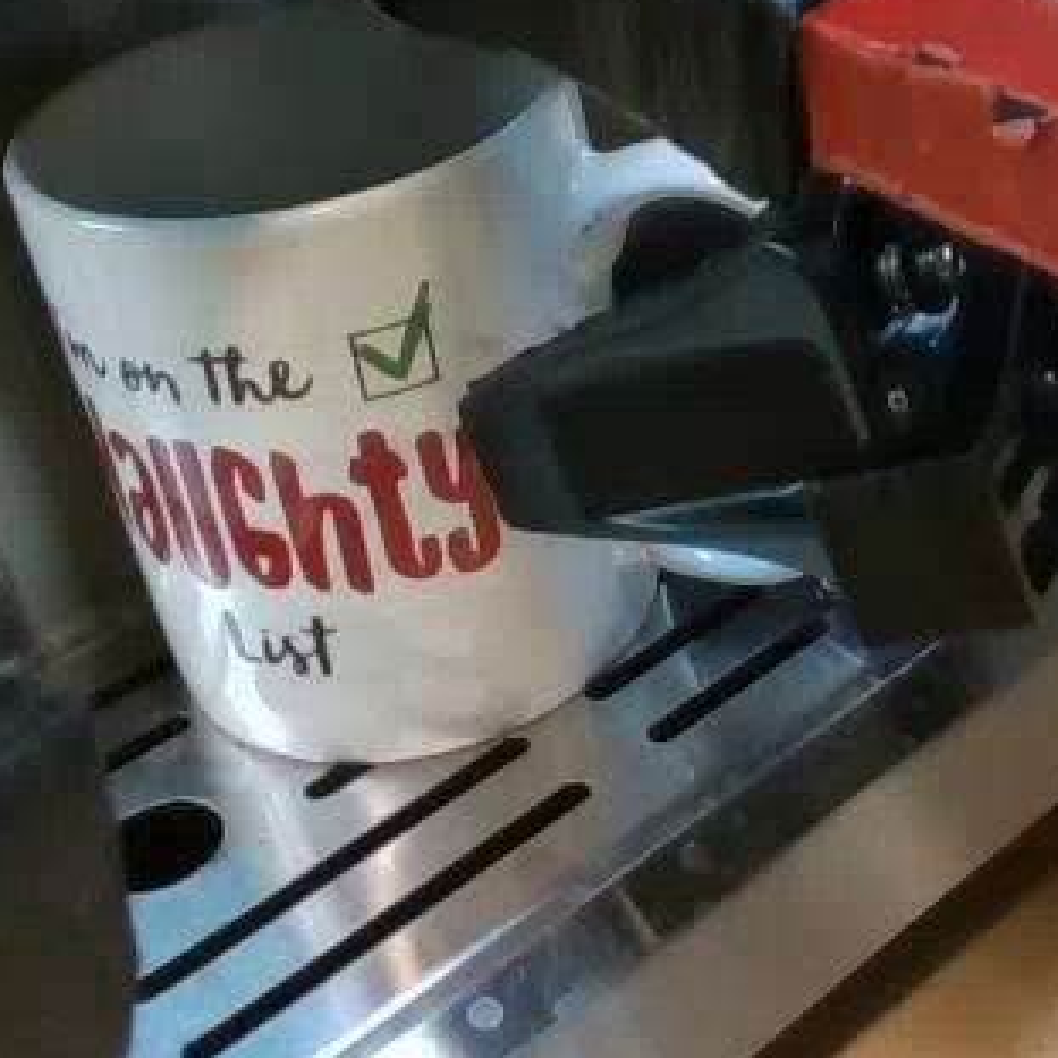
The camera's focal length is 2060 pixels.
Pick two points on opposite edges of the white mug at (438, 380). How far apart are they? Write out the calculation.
Actual size ≈ 11.4 cm
Edges: (305, 7), (553, 702)
Size in the image = √((553 − 305)² + (702 − 7)²) = 738 px
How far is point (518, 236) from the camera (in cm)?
28.4
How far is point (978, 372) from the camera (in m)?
0.218
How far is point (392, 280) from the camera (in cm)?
27.4
